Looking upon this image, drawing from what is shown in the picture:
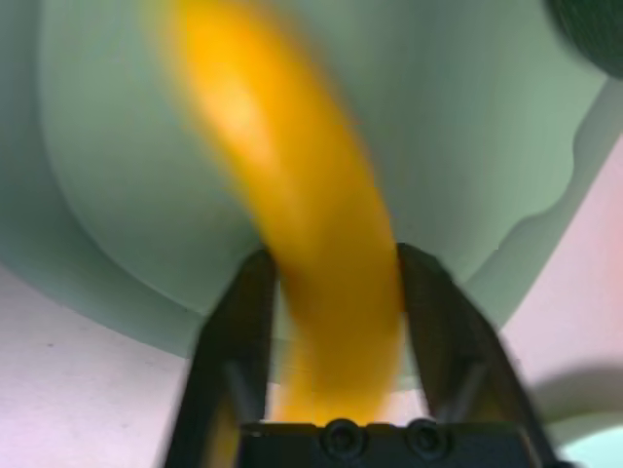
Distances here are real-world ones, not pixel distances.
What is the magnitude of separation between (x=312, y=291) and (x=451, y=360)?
3.9 cm

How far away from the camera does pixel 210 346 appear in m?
0.080

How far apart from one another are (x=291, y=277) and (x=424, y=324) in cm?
3.7

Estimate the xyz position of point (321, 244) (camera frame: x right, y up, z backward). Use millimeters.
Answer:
(4, -3, -101)

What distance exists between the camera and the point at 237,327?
84 millimetres

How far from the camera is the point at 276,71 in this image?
0.093 meters

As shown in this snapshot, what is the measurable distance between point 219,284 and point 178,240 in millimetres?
21

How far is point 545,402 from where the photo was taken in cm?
16.6

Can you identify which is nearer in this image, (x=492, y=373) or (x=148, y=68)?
(x=492, y=373)

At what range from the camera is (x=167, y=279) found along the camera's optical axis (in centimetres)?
13.1

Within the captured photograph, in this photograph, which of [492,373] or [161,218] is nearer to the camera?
[492,373]

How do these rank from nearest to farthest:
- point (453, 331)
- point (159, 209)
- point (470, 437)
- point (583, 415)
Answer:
1. point (470, 437)
2. point (453, 331)
3. point (159, 209)
4. point (583, 415)

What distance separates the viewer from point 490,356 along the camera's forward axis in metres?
0.078

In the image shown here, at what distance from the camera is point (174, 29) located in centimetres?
9.0

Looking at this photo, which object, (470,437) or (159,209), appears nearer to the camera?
(470,437)

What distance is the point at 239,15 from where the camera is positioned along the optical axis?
89 millimetres

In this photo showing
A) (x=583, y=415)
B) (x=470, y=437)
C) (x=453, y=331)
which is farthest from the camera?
(x=583, y=415)

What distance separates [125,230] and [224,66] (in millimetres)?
63

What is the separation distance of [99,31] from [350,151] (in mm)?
74

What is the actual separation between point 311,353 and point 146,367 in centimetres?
6.6

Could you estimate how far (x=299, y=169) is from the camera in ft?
0.319

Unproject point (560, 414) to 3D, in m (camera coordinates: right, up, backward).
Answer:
(0.113, -0.081, -0.169)

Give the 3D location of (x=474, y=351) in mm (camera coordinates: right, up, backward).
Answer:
(35, -25, -80)
